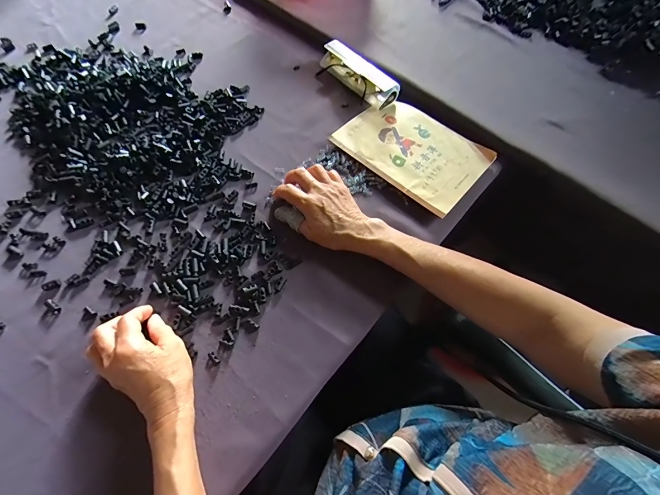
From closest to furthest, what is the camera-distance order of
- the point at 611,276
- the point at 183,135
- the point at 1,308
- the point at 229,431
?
the point at 229,431
the point at 1,308
the point at 183,135
the point at 611,276

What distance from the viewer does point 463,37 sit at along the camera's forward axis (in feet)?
1.943

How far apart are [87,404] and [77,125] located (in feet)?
1.270

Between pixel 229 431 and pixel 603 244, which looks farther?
pixel 603 244

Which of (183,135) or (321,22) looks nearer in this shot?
(183,135)

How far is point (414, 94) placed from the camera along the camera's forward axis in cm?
52.2

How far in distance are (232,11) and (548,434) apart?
2.710 feet

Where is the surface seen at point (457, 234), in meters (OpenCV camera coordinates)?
(0.290, -0.030, 0.721)

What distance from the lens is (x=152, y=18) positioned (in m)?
0.622

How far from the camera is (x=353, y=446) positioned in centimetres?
33.5

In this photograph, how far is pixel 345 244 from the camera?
393mm

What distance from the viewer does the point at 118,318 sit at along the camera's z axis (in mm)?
337

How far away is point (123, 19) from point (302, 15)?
0.346 metres

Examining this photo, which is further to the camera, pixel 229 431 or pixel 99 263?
pixel 99 263

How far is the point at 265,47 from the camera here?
0.597 m

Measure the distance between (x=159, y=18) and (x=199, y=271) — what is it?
1.833 ft

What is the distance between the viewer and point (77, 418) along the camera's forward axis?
0.326 metres

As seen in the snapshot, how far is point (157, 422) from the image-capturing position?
29.4cm

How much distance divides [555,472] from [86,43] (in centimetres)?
87.8

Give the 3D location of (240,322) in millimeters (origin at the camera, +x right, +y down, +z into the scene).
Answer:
(-104, 87, 370)

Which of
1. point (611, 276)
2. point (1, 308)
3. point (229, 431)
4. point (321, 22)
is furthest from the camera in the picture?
point (321, 22)

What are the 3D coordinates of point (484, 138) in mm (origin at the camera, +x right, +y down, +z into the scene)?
(240, -169, 491)

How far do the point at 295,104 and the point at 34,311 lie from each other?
0.462 meters
